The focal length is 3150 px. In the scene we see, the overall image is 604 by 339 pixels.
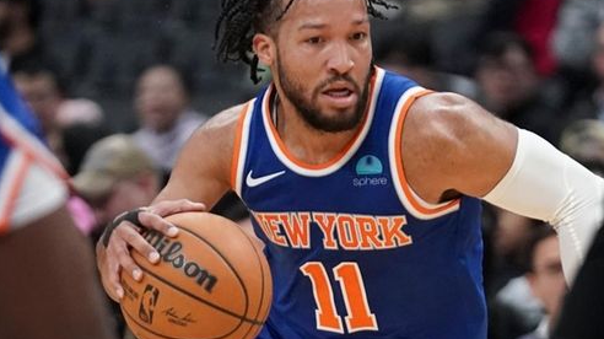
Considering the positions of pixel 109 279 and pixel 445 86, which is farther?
pixel 445 86

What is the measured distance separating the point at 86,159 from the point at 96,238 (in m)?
1.29

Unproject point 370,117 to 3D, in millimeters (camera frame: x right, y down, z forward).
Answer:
(200, -153, 9226)

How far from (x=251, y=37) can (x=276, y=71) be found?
17.7 inches

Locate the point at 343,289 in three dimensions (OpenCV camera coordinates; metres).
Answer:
(0.12, 0.35, 9.24)

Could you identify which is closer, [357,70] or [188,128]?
[357,70]

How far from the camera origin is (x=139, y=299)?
8.53 meters

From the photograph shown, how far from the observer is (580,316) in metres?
5.72

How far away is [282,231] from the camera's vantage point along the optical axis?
30.7ft

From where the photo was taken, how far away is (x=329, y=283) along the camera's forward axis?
364 inches

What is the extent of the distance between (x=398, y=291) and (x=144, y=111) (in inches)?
385

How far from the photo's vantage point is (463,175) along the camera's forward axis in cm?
891

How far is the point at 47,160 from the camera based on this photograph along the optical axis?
17.5 ft

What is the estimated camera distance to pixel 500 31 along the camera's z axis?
807 inches

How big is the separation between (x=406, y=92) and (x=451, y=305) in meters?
0.64

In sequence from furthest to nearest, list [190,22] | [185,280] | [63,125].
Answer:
[190,22]
[63,125]
[185,280]

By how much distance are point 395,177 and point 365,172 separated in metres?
0.13

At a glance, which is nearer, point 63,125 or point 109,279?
point 109,279

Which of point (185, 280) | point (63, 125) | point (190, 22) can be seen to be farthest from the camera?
point (190, 22)

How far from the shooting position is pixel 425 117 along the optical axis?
906 cm

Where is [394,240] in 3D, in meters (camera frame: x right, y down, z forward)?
(0.27, 0.20, 9.10)

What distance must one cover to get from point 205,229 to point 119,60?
16.9 m

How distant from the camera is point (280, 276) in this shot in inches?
377
